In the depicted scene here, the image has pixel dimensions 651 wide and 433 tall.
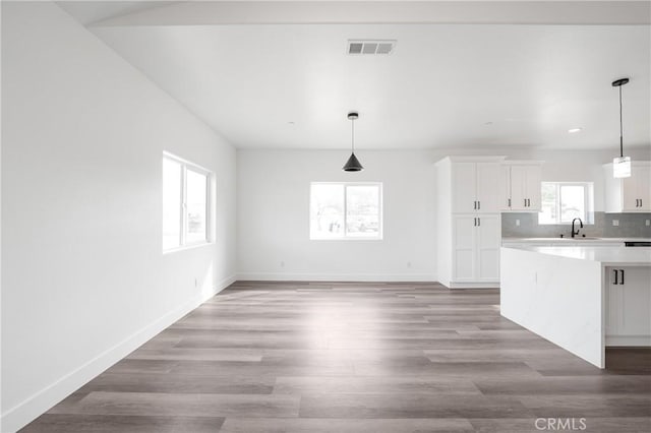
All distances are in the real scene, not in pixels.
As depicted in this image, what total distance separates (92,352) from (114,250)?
0.79 meters

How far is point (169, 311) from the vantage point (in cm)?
397

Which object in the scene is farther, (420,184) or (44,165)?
(420,184)

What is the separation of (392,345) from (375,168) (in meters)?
4.20

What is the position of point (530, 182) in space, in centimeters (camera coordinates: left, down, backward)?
(-385, -64, -652)

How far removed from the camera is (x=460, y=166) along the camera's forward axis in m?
6.23

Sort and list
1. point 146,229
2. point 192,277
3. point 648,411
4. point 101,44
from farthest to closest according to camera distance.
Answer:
point 192,277 → point 146,229 → point 101,44 → point 648,411

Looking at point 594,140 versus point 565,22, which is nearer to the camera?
point 565,22

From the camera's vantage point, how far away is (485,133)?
18.7ft

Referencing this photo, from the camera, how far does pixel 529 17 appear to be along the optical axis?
2506 millimetres

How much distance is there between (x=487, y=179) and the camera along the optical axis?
6.27 meters

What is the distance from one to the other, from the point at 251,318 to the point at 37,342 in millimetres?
2332

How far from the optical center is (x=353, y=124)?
16.9ft

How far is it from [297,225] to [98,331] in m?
4.43

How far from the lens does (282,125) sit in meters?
5.21

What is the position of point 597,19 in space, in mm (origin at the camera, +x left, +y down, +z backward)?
(-1957, -1416, -2496)

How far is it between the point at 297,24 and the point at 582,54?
246 cm

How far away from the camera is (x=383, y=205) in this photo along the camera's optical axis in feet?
22.6

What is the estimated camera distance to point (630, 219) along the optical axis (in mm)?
6953

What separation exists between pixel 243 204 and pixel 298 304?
2.74 metres

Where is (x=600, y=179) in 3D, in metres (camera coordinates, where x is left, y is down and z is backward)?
(-5.43, -0.73, -6.85)

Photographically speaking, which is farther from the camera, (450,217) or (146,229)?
(450,217)

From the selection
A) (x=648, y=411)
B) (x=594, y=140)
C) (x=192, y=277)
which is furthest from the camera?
(x=594, y=140)
